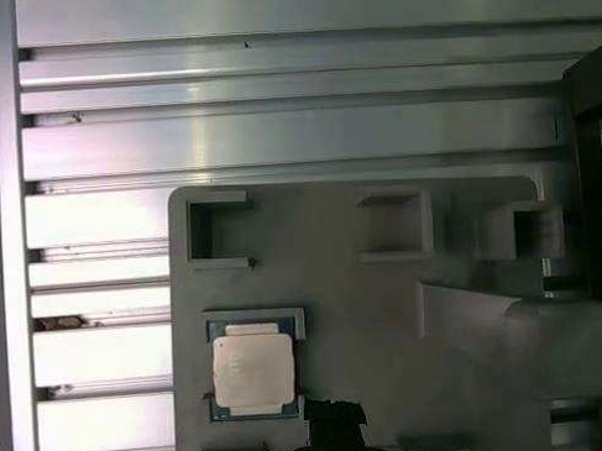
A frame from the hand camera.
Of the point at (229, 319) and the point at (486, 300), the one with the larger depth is the point at (229, 319).
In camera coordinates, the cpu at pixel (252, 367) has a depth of 26 cm.
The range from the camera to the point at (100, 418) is 28 cm.
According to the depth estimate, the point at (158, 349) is 28 cm from the camera.
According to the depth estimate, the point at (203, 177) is 29 cm from the camera.
